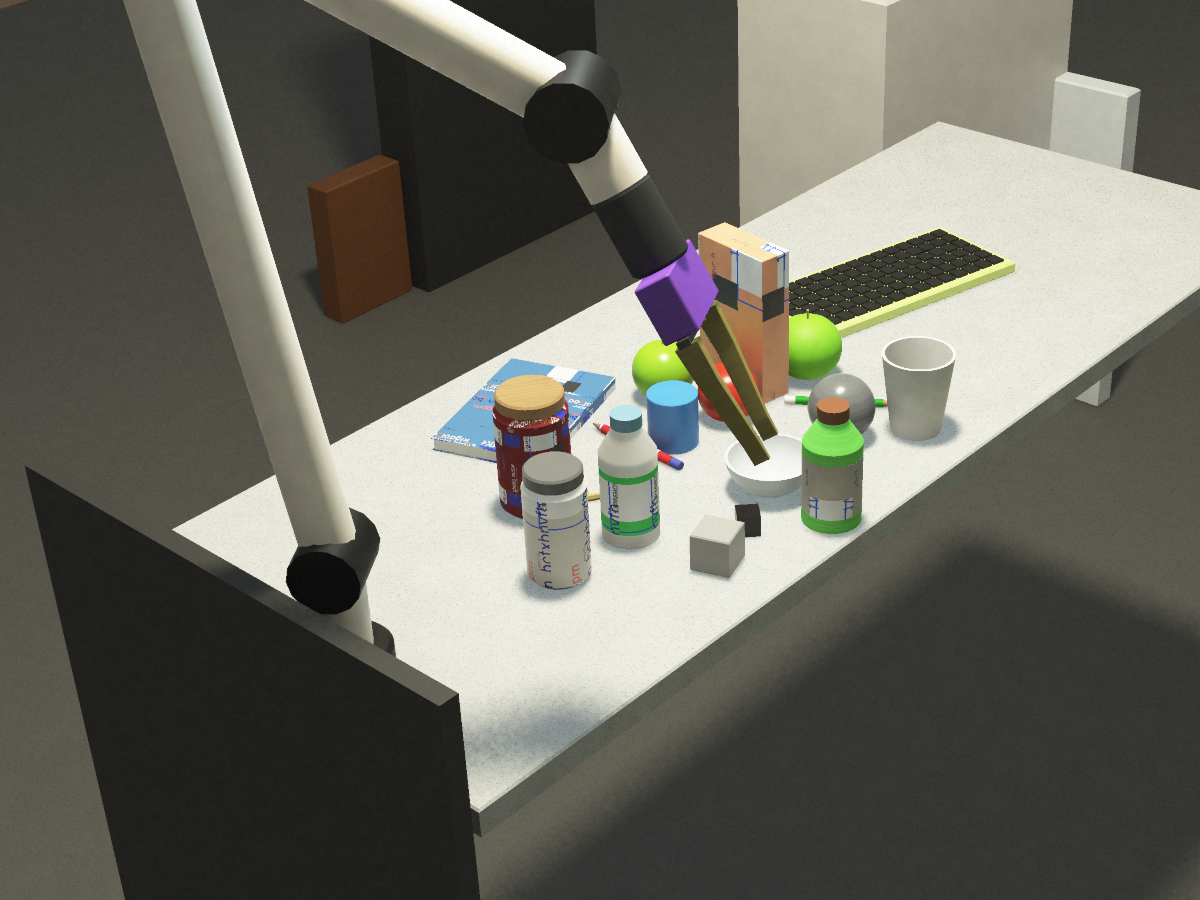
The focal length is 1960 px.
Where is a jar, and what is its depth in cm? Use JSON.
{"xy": [556, 520], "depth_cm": 175.8}
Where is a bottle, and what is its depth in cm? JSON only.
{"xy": [832, 470], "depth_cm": 182.5}
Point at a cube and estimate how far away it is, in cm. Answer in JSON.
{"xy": [749, 518], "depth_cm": 185.3}
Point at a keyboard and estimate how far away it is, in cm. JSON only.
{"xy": [895, 280], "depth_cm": 227.6}
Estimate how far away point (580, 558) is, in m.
1.789
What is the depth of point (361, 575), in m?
1.615
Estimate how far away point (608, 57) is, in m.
5.602
